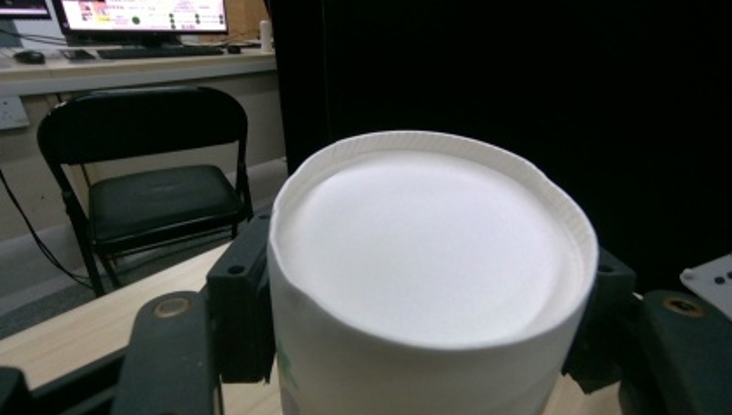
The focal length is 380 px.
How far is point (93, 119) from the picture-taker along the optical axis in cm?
81.0

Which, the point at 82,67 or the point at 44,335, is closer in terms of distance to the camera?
the point at 44,335

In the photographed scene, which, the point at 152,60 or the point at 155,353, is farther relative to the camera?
the point at 152,60

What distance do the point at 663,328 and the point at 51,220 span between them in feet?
5.390

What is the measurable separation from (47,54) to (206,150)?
0.587 metres

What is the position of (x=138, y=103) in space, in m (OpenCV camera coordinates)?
(-0.507, -0.231, 0.839)

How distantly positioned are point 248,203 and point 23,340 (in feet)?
2.594

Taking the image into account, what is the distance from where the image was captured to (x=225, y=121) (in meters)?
0.969

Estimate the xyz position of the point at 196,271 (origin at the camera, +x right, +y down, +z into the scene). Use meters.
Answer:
(-0.205, 0.077, 0.455)

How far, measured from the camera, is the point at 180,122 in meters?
0.913

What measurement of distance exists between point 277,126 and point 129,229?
956 millimetres

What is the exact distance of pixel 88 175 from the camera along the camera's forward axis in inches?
50.57

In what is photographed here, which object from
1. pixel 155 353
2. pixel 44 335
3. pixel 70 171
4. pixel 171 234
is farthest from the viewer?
pixel 70 171

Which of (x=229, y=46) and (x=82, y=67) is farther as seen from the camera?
(x=229, y=46)

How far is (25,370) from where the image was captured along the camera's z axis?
0.327 meters

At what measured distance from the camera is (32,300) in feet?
4.383

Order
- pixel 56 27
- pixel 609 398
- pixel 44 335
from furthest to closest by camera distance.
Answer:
1. pixel 56 27
2. pixel 44 335
3. pixel 609 398

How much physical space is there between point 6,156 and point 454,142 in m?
1.512

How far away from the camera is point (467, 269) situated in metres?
0.070

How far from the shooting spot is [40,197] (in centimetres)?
122.4

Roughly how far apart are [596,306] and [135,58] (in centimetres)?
160.6

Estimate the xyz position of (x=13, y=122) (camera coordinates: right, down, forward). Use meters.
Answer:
(-1.021, -0.244, 1.089)

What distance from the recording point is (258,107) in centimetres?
167.6
